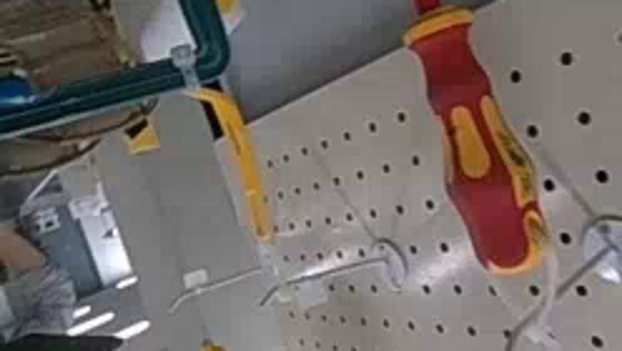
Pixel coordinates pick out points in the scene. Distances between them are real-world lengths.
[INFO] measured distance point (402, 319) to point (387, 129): 144 mm
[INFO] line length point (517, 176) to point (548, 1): 106 mm
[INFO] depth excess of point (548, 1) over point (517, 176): 56 mm
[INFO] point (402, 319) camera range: 395 mm
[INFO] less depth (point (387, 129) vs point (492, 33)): Point (492, 33)
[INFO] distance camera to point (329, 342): 491 mm
